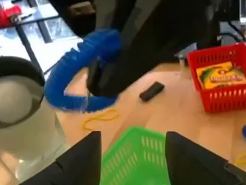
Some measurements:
Robot, is the green basket @ <135, 180> under 500 millimeters from your finger tips?
Yes
